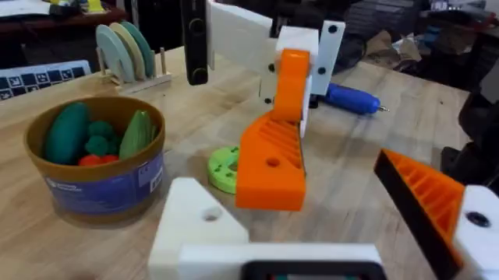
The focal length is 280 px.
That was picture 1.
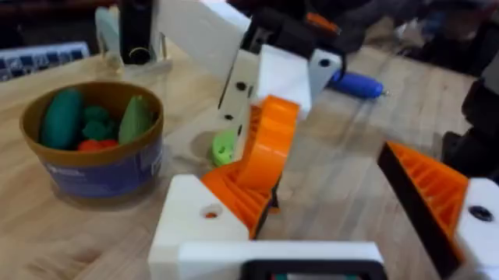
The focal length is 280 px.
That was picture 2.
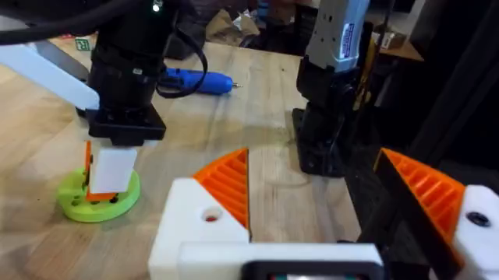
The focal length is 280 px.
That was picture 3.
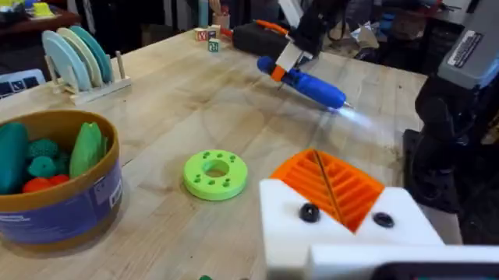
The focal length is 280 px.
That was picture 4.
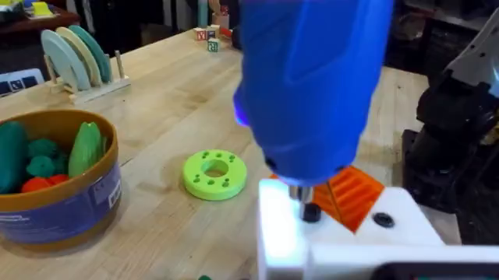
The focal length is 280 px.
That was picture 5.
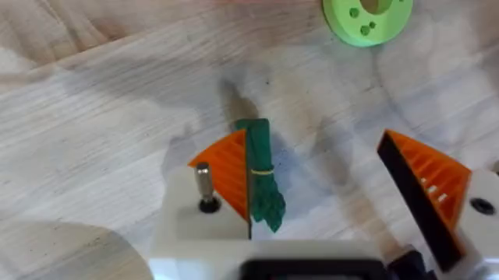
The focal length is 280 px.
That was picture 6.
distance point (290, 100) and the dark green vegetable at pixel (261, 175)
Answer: A straight line from point (290, 100) to the dark green vegetable at pixel (261, 175) would be 8.5cm long.
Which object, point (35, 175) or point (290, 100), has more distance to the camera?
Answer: Between point (35, 175) and point (290, 100), the greater distance from the camera belongs to point (290, 100).
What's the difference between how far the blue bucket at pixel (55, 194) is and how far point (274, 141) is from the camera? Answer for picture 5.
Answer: Measured from the camera, the blue bucket at pixel (55, 194) sits behind point (274, 141) by 12.0cm.
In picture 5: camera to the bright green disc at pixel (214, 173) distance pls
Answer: In camera coordinates, the bright green disc at pixel (214, 173) has a depth of 40.5cm.
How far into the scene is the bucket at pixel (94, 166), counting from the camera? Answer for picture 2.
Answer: Relative to the camera, the bucket at pixel (94, 166) sits at a depth of 25.9cm.
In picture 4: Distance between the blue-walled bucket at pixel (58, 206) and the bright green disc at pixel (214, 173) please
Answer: The distance separating the blue-walled bucket at pixel (58, 206) and the bright green disc at pixel (214, 173) is roughly 19.8cm.
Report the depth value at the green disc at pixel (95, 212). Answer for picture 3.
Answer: The estimated depth of the green disc at pixel (95, 212) from the camera is 30.6cm.
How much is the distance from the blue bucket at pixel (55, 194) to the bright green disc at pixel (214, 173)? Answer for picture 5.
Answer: Going straight from the blue bucket at pixel (55, 194) to the bright green disc at pixel (214, 173) covers 20.3cm.
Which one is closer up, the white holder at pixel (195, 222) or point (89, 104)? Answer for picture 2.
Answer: Between the white holder at pixel (195, 222) and point (89, 104), the lens is nearest to the white holder at pixel (195, 222).
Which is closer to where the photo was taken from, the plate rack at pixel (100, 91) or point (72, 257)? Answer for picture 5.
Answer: Of the two, the plate rack at pixel (100, 91) and point (72, 257), the one nearest the camera is point (72, 257).
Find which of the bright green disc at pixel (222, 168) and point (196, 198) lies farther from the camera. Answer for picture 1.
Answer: Of the bright green disc at pixel (222, 168) and point (196, 198), the camera is farther from the bright green disc at pixel (222, 168).
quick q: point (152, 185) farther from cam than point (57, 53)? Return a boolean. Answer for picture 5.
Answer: false
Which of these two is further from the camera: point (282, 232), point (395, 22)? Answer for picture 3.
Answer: Of point (282, 232) and point (395, 22), the camera is farther from point (395, 22).
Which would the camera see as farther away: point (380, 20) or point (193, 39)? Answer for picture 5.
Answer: Of point (380, 20) and point (193, 39), the camera is farther from point (193, 39).
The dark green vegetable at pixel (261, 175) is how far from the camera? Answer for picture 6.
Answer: From the lens, the dark green vegetable at pixel (261, 175) is about 22.8cm away.
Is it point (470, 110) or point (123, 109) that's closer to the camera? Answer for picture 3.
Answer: Between point (470, 110) and point (123, 109), the lens is nearest to point (470, 110).
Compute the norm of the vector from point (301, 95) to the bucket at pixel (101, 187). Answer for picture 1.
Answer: The Euclidean distance from point (301, 95) to the bucket at pixel (101, 187) measures 20.4cm.
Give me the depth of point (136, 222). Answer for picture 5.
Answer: Looking through the camera, point (136, 222) is about 33.0cm away.
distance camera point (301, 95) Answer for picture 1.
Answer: The z-distance from the camera to point (301, 95) is 19.5cm.
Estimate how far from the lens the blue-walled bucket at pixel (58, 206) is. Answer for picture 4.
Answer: Along the camera's viewing axis, the blue-walled bucket at pixel (58, 206) is 24.7cm out.
